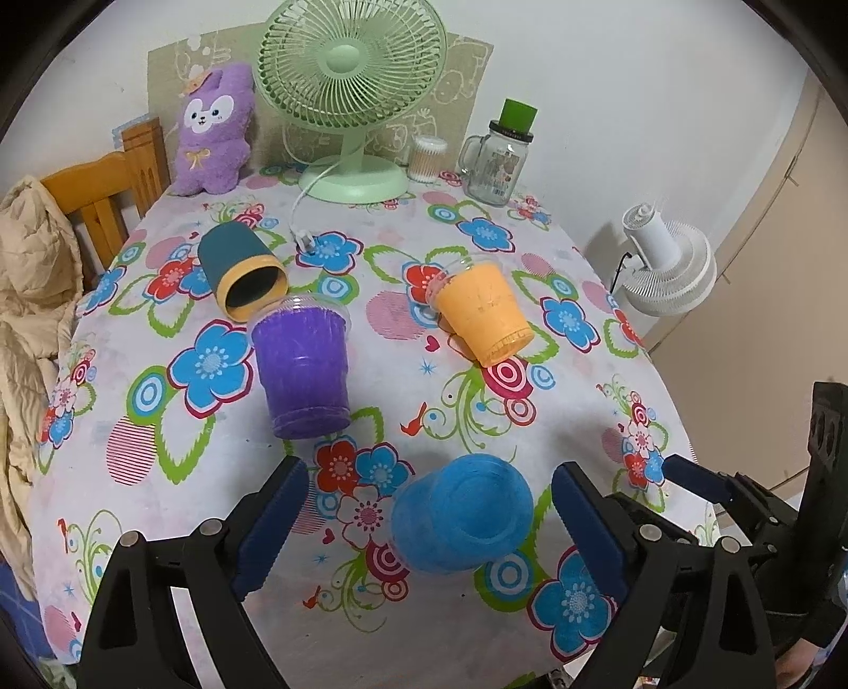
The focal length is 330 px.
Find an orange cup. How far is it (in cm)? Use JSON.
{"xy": [469, 292], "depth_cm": 25.5}
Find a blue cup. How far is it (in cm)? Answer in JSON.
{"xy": [466, 515], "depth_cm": 13.6}
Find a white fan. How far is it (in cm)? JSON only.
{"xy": [678, 273], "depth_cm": 57.1}
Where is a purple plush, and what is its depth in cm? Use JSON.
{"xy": [213, 151], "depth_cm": 32.2}
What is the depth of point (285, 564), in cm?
16.6
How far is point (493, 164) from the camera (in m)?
0.428
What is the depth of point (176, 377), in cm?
21.5
